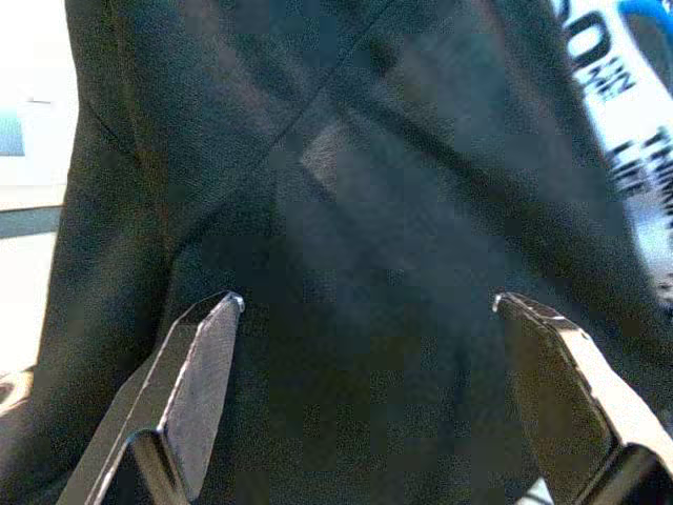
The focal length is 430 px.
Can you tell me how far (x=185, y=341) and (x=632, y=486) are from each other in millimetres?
80

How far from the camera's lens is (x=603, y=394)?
0.232 feet

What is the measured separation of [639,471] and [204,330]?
0.253ft

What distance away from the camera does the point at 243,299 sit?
0.107 meters

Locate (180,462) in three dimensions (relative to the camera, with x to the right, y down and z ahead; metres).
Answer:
(-0.027, 0.036, 0.071)

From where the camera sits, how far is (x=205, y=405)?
0.082m

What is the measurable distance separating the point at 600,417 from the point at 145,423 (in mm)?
71

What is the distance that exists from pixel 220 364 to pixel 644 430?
77 millimetres

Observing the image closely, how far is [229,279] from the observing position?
10.6cm

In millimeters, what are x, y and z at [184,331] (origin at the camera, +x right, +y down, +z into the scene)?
(-31, 16, 84)

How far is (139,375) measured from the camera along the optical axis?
7.5 cm

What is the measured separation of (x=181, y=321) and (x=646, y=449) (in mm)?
83

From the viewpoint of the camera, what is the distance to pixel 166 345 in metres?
0.081

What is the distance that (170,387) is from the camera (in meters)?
0.072

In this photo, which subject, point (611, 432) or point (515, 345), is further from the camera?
point (515, 345)

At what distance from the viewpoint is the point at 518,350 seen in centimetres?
9.8

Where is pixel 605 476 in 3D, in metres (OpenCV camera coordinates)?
(0.042, 0.036, 0.068)

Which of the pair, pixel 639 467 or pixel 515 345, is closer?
pixel 639 467

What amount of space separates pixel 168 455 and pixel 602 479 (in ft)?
0.229

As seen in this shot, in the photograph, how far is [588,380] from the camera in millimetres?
73
